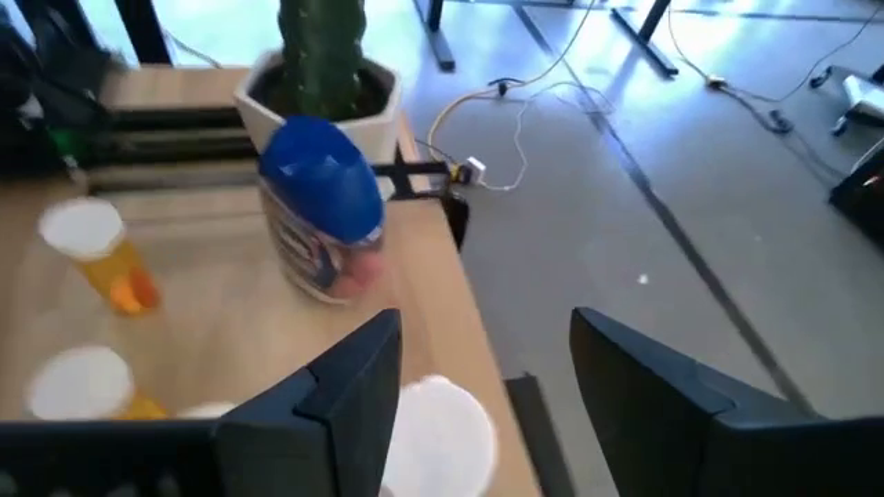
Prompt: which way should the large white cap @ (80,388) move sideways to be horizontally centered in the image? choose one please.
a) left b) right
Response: b

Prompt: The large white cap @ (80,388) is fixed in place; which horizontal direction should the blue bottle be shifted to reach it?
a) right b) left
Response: b

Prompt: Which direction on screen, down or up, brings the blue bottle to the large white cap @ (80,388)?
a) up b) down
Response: b

